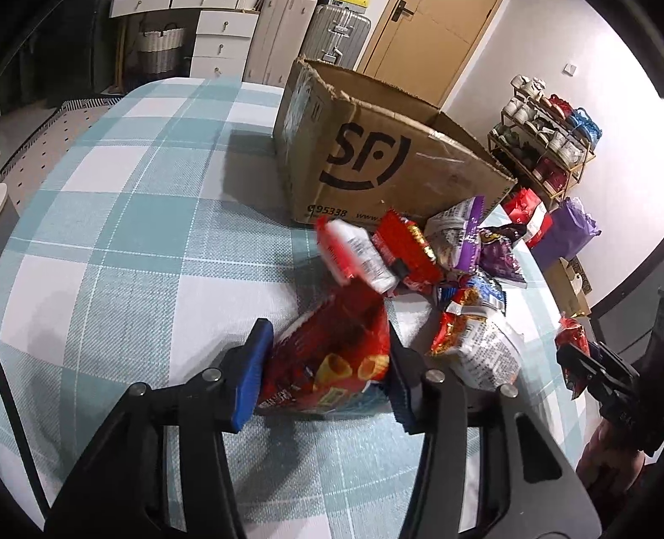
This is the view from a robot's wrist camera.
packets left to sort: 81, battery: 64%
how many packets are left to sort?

There are 81 packets left to sort.

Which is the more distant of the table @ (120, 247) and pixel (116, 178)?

pixel (116, 178)

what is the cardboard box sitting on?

the table with the checked cloth

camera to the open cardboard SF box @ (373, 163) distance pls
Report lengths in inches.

about 6.2 in

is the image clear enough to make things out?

Yes, it's bright and mostly sharp, with wide-angle distortion.

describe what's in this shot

A gripper holds a red snack packet over a table with a blue and white checked cloth, with more snack packets and an open cardboard box behind it and a second gripper holding a red packet at the right.

